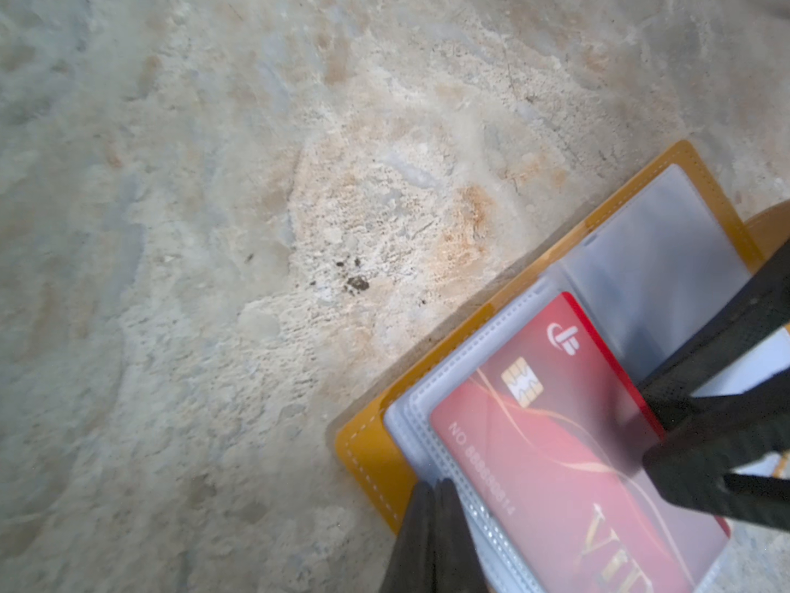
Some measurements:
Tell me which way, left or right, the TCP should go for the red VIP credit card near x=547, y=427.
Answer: Right
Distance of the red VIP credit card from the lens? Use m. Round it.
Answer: About 0.10 m
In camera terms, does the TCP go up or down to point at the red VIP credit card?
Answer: Up
